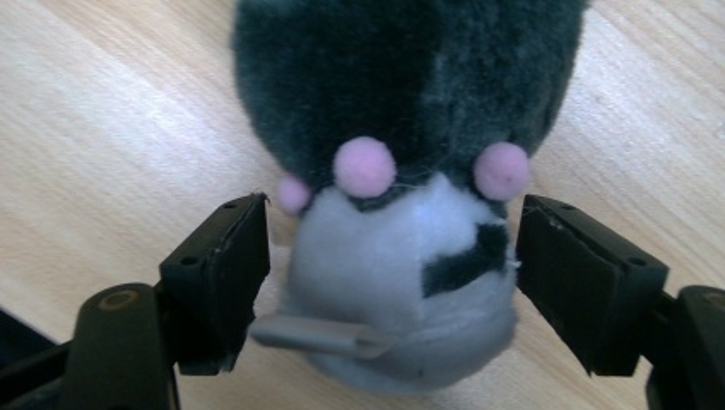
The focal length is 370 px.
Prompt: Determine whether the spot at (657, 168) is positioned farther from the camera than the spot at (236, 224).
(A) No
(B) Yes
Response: B

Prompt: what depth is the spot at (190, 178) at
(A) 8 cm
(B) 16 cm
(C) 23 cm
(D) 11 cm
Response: D

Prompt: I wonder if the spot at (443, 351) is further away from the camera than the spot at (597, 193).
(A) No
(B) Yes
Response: A

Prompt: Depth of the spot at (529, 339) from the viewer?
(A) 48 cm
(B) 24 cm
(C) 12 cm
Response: C

